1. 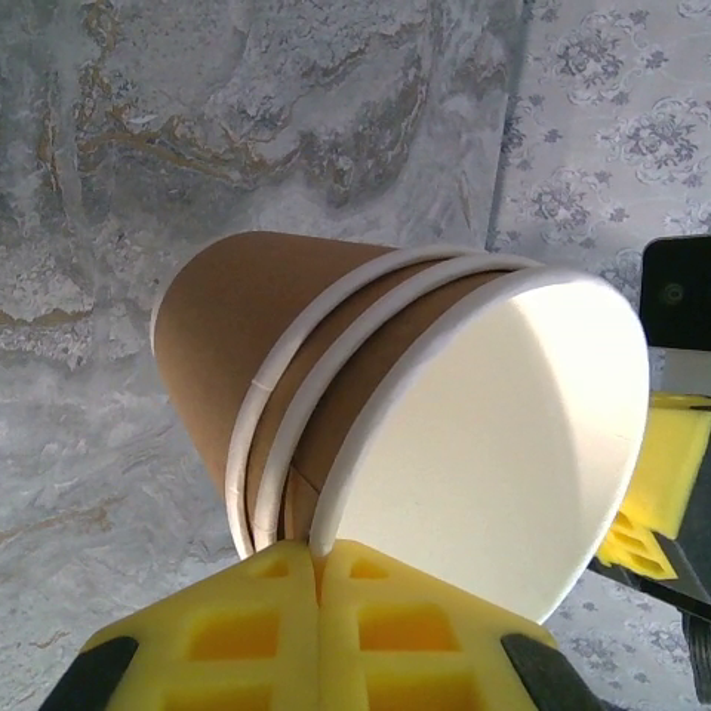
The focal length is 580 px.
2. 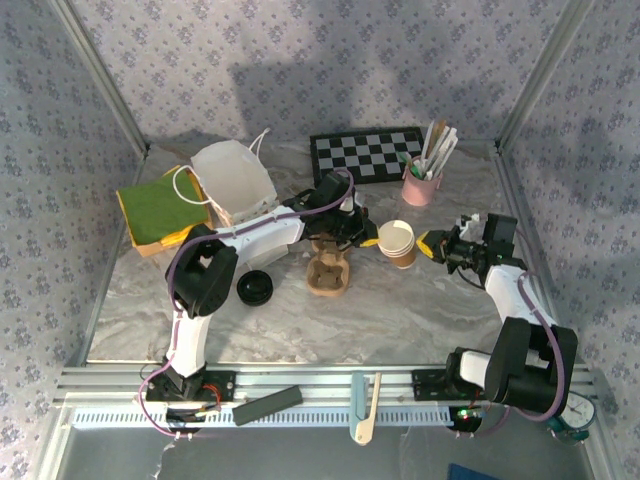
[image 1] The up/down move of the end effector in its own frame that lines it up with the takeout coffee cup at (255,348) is twenty-nine millimetres up.
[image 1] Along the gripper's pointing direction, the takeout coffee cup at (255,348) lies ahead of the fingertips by twenty-four millimetres.
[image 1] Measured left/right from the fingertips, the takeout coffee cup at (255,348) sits eleven millimetres to the left.
